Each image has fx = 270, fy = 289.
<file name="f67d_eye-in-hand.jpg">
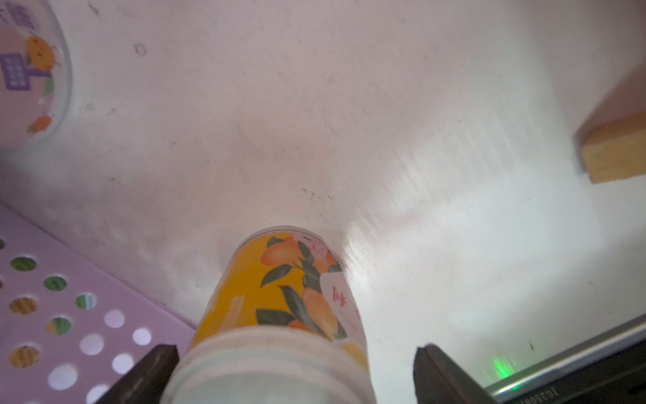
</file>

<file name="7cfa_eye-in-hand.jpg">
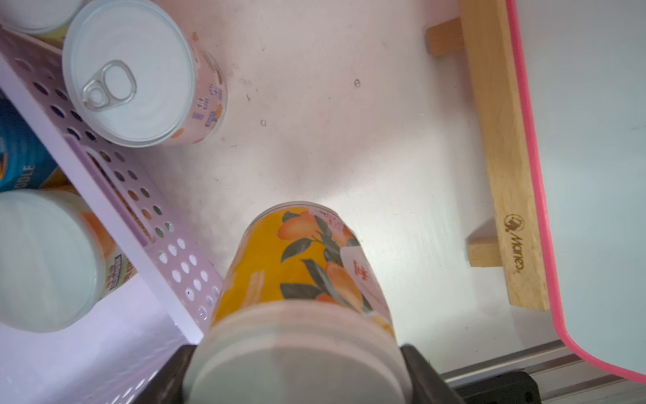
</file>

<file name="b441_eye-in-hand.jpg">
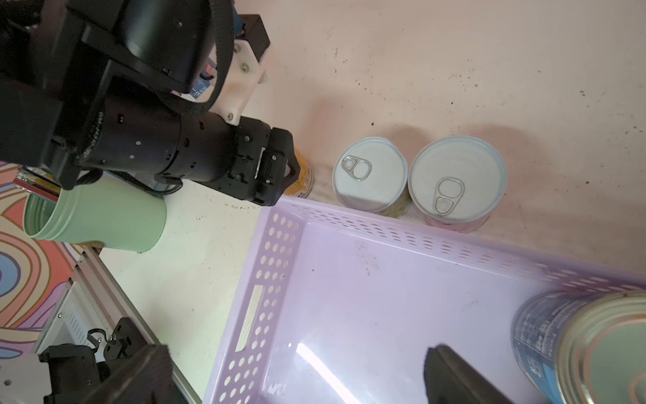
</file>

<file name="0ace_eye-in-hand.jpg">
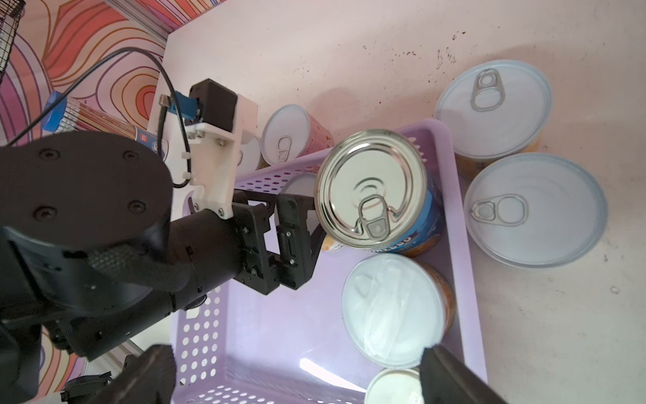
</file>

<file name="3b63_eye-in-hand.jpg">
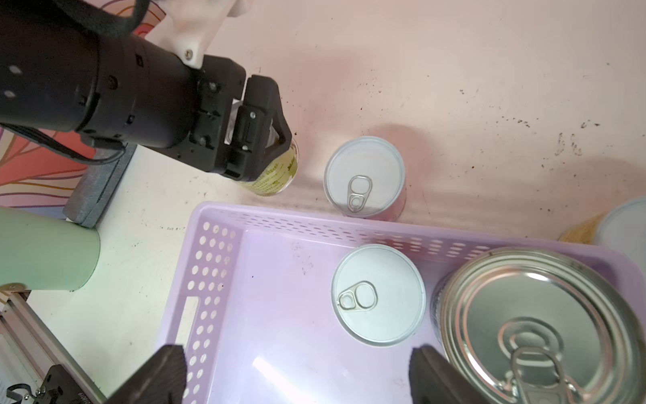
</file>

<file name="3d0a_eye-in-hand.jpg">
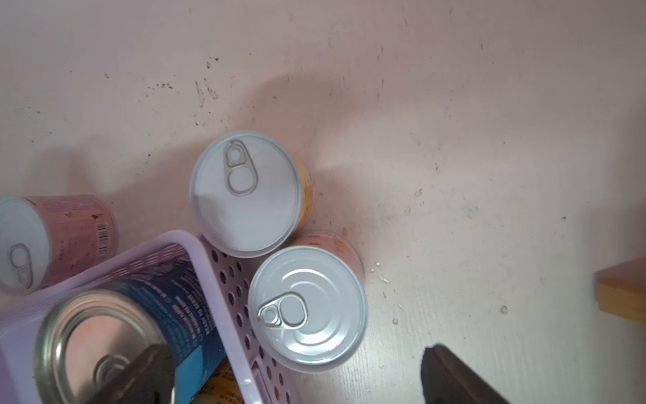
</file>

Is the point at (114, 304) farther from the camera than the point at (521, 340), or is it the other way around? the point at (521, 340)
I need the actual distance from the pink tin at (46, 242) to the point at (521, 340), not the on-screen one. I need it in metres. approx. 0.371m
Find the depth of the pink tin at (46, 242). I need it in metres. approx. 0.196m
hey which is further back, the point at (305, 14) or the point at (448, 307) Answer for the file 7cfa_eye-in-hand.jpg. the point at (448, 307)
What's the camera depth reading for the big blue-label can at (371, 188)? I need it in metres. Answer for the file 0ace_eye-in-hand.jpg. approx. 0.210m
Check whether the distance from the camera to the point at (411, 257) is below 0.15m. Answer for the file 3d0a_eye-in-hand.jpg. no
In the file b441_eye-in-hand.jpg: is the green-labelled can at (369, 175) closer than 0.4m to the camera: yes
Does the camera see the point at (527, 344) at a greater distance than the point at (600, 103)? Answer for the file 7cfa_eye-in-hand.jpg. yes
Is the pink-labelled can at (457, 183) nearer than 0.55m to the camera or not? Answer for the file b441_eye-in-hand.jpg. yes
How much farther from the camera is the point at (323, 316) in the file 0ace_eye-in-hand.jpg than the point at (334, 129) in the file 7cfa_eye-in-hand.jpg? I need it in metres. 0.108m
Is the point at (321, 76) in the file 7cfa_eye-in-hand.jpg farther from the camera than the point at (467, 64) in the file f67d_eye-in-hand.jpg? yes
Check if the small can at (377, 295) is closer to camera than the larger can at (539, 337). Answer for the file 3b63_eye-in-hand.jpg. no
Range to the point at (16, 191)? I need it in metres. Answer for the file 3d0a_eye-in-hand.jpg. approx. 0.268m
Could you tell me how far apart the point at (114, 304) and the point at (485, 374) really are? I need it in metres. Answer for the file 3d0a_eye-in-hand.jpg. approx. 0.257m
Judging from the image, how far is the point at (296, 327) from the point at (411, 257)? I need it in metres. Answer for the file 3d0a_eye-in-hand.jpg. approx. 0.105m
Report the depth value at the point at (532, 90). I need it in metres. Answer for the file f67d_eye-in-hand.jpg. approx. 0.121m
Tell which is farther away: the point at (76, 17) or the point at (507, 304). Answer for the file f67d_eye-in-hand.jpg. the point at (507, 304)
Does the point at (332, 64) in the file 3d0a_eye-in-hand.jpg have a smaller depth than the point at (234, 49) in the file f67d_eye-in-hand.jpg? no
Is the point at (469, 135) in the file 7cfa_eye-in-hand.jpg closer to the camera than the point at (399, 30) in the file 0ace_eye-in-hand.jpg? yes
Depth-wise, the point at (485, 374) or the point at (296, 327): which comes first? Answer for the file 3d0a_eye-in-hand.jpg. the point at (296, 327)
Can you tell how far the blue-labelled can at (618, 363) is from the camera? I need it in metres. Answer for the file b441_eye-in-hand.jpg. approx. 0.150m
